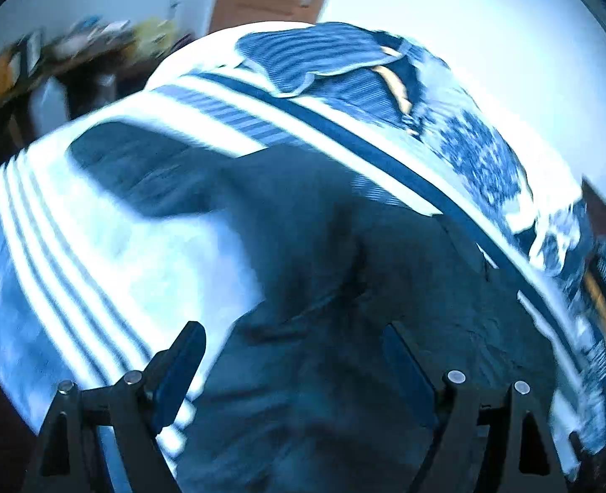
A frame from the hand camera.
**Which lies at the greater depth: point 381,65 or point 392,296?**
Point 381,65.

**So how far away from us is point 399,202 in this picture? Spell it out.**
Forty-five centimetres.

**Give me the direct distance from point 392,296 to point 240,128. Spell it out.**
Forty-one centimetres.

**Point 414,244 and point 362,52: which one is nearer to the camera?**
Point 414,244.

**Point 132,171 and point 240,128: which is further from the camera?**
Point 240,128.

